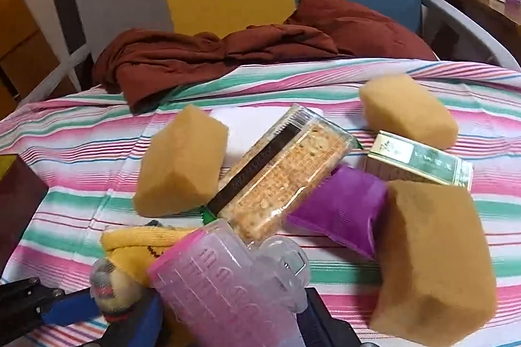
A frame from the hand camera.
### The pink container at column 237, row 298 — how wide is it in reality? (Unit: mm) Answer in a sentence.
Width-wise, the pink container at column 237, row 298 comes in at 55 millimeters.

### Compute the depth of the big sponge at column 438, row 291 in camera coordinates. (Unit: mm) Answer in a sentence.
From the lens, the big sponge at column 438, row 291 is about 80 millimeters away.

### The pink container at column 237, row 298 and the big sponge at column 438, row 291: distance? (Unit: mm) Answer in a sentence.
The segment joining the pink container at column 237, row 298 and the big sponge at column 438, row 291 has a length of 76 millimeters.

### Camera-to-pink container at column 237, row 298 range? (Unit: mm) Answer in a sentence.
The range from the camera to the pink container at column 237, row 298 is 106 millimeters.

